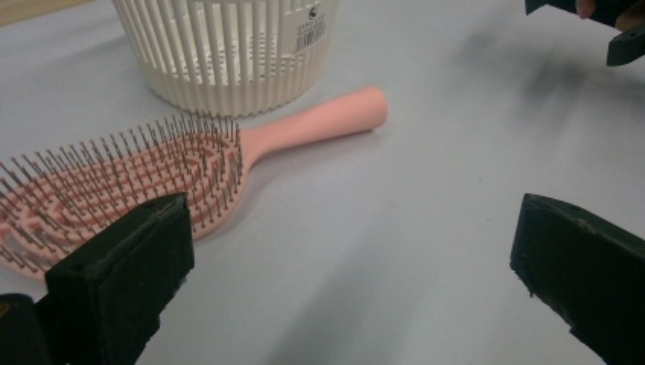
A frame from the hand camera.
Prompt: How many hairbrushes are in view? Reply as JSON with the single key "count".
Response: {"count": 1}

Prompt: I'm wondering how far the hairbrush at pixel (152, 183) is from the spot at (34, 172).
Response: 0.075 meters.

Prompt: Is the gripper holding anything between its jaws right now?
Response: No, nothing.

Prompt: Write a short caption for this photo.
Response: A pink hairbrush beside a slatted basket

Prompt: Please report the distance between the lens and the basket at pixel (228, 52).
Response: 0.189 meters.

